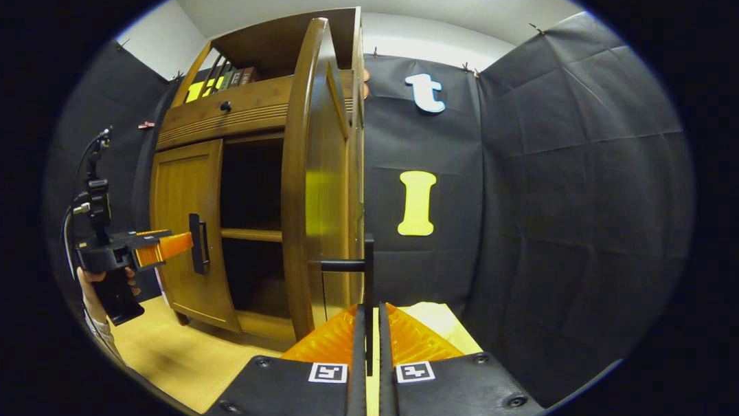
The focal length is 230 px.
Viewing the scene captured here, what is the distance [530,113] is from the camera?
63.6cm

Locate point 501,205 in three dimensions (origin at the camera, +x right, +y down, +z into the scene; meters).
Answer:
(0.587, -0.008, 0.858)

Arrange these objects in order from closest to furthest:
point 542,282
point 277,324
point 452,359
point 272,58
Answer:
1. point 452,359
2. point 277,324
3. point 542,282
4. point 272,58

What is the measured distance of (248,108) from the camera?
0.376 meters

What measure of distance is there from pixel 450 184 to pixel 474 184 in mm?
130

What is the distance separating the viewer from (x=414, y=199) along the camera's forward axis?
0.949 meters

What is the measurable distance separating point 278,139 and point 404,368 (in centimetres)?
45.4

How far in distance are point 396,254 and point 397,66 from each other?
3.576ft

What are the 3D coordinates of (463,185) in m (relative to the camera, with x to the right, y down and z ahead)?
(0.443, -0.116, 0.968)

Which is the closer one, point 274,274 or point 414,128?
point 274,274

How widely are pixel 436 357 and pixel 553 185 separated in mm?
820

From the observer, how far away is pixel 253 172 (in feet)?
2.525

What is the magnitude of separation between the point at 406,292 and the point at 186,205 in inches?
38.22

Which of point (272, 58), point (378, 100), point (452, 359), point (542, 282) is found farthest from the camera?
point (378, 100)

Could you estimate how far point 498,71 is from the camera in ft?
2.514

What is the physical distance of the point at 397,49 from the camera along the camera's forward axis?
968 mm

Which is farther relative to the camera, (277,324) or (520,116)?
(520,116)

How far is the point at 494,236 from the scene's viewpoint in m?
0.889

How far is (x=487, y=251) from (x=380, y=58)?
1260 millimetres

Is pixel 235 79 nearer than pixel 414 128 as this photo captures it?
Yes

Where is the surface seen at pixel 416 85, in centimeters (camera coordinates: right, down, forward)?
(23.7, -69.4, 92.9)

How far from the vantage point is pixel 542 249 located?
613mm

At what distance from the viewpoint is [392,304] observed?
98.0 centimetres
